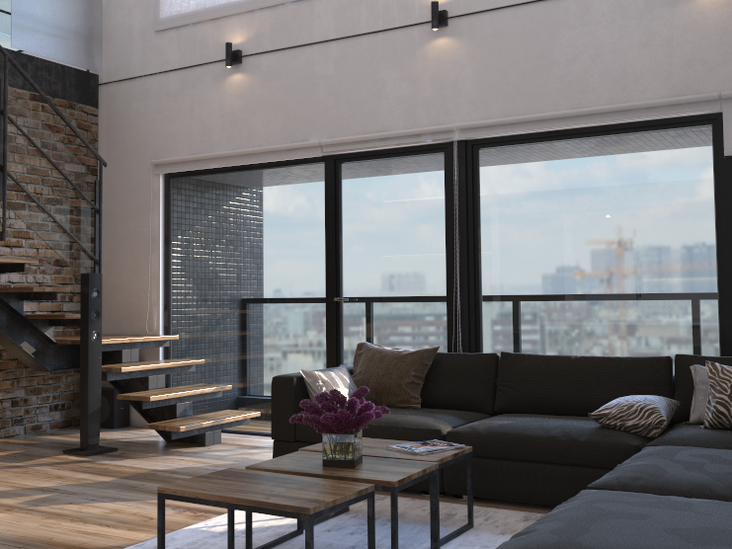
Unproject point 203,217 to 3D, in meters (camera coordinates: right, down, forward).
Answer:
(-1.29, -0.45, 6.89)

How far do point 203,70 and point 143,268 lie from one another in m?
1.66

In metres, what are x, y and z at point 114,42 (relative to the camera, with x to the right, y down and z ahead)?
(-2.13, -1.96, 7.32)

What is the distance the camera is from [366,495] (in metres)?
3.05

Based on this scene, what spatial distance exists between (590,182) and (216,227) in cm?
292

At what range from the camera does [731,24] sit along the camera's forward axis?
4947 mm

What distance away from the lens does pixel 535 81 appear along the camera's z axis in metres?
5.50

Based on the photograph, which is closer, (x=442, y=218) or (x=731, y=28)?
(x=731, y=28)

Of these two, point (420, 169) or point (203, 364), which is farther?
point (203, 364)

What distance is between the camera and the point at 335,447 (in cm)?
341

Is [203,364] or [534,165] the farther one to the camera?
[203,364]

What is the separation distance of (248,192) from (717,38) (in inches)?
135

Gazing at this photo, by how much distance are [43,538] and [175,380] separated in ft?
10.7

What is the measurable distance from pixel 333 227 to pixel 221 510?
2.57m

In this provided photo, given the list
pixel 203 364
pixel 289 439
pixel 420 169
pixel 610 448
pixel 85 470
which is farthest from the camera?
pixel 203 364

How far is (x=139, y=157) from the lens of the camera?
23.4 feet

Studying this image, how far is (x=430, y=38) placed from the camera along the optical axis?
5.87 metres

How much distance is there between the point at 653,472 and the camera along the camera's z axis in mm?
3164

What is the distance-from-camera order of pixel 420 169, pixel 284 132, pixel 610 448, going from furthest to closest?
pixel 284 132, pixel 420 169, pixel 610 448

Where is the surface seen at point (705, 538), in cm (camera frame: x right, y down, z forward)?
(87, 68, 228)

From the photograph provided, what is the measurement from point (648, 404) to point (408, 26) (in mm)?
3075

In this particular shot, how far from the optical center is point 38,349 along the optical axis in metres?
6.24

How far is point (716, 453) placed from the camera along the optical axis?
352cm
